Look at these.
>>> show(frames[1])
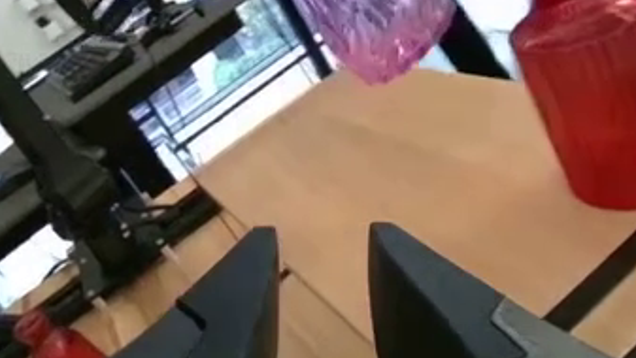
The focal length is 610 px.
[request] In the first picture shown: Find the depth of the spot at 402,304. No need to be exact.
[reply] 85 millimeters
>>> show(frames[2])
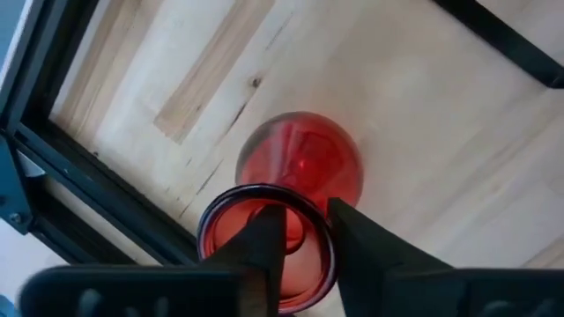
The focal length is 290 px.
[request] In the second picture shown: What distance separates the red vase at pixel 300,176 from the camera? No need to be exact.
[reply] 123 millimeters
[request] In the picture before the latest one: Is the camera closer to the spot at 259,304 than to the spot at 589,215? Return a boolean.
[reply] true
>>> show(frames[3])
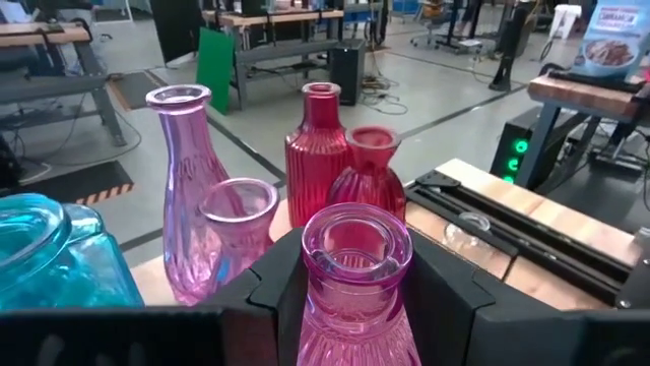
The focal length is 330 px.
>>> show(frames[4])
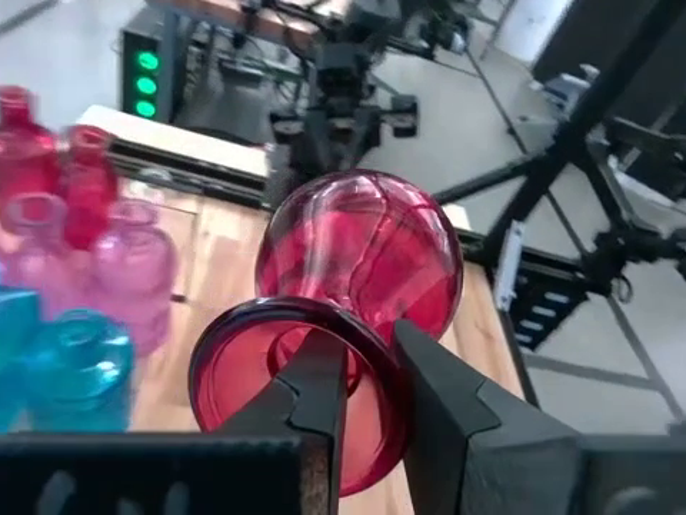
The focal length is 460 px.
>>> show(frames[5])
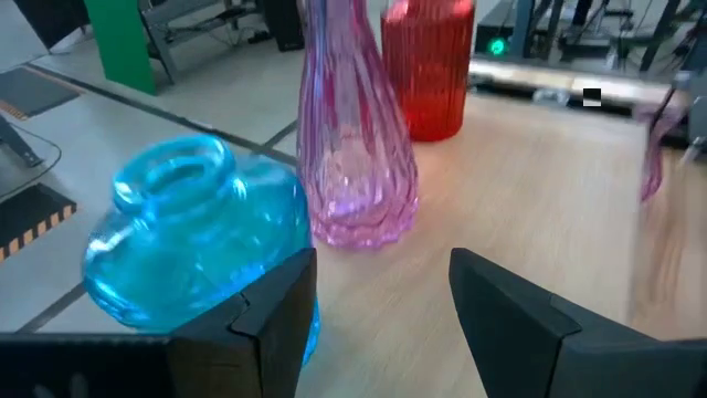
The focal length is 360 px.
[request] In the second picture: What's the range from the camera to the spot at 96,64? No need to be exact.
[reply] 189 millimeters
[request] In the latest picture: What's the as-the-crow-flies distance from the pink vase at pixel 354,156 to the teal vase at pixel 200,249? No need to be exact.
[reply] 94 millimeters
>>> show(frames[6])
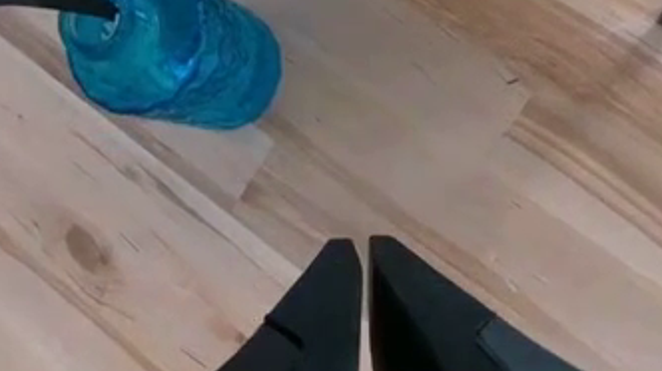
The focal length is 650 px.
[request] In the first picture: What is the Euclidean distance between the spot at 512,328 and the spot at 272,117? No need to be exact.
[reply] 519 millimeters
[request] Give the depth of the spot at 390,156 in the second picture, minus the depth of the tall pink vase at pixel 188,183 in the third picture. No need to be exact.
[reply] -30 millimeters
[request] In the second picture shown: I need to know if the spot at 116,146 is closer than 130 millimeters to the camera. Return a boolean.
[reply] false
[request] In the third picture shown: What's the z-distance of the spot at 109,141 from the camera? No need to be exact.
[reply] 2630 millimeters
